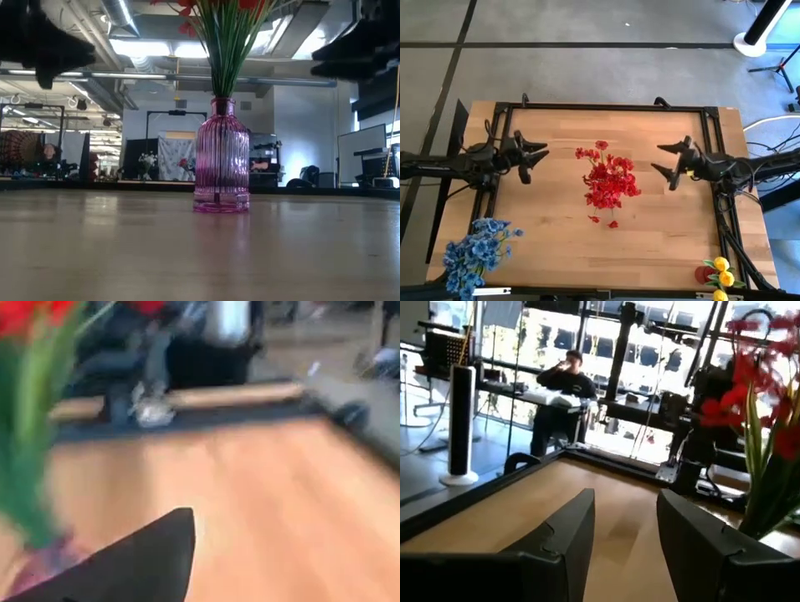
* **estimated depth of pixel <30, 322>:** 18.2 centimeters
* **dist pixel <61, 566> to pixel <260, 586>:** 20.4 centimeters
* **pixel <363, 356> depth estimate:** 447.4 centimeters
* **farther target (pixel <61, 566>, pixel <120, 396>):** pixel <120, 396>
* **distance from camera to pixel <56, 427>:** 71.1 centimeters
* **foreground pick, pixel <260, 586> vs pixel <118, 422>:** pixel <260, 586>
